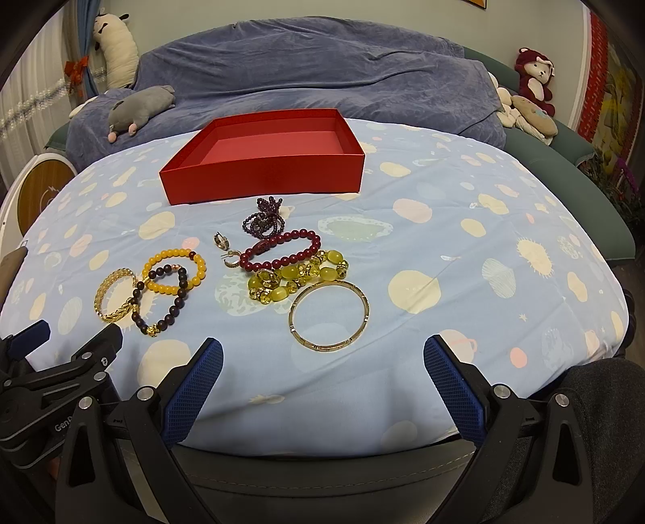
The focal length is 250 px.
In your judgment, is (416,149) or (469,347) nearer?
(469,347)

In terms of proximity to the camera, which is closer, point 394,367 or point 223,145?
point 394,367

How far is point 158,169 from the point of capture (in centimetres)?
35.1

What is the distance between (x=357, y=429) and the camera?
0.126 meters

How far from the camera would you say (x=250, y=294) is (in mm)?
184

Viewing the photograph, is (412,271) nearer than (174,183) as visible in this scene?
Yes

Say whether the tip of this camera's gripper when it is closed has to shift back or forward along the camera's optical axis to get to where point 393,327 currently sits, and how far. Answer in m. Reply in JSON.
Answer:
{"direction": "forward", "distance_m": 0.043}

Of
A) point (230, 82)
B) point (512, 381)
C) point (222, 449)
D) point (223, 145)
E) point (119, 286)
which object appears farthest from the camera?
point (230, 82)

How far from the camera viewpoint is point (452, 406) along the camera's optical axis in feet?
0.256

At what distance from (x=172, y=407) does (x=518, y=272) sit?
0.301m

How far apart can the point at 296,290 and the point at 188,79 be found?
1593mm

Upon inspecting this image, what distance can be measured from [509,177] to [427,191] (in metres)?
0.266

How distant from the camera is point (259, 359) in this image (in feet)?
0.506

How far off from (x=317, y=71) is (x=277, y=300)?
133.8cm

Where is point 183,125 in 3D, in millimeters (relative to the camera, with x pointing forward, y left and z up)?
(790, 587, 609)

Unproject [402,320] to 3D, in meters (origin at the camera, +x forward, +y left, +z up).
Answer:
(0.176, -0.058, -0.036)

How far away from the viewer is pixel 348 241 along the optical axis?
230mm

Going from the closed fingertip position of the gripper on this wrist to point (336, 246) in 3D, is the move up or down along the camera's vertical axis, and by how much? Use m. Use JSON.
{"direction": "up", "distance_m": 0.058}

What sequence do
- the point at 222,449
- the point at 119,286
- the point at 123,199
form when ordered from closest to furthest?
1. the point at 222,449
2. the point at 119,286
3. the point at 123,199

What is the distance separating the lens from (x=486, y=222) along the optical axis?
0.864ft

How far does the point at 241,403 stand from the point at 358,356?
0.269ft

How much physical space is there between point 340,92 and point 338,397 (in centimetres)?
124.1

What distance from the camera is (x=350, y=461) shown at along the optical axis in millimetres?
117

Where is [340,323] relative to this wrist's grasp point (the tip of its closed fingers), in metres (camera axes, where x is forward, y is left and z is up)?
(0.046, -0.011, 0.000)

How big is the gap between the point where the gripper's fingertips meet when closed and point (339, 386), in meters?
0.039

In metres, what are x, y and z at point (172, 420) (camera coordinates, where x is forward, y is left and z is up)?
(0.059, 0.049, -0.048)

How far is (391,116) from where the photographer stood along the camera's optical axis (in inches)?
33.44
